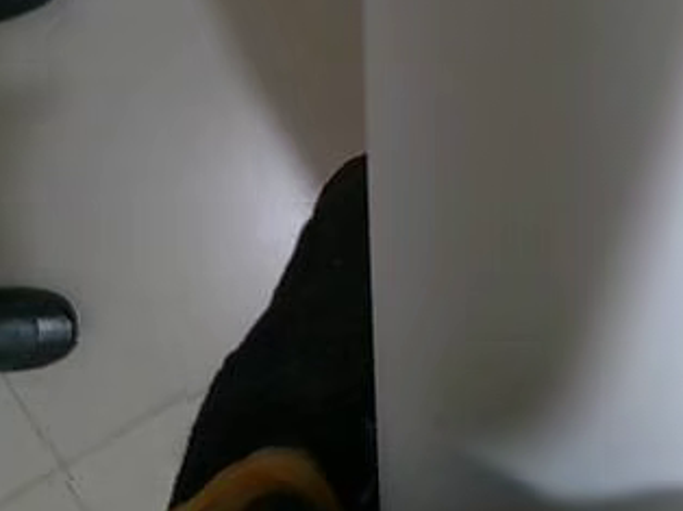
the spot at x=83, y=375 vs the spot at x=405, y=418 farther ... The spot at x=83, y=375
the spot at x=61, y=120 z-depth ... 72.0 cm
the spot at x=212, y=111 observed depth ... 73.9 cm
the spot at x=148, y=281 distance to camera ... 74.2 cm
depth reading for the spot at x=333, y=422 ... 7.2 cm
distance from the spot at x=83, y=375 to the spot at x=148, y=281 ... 8.7 cm
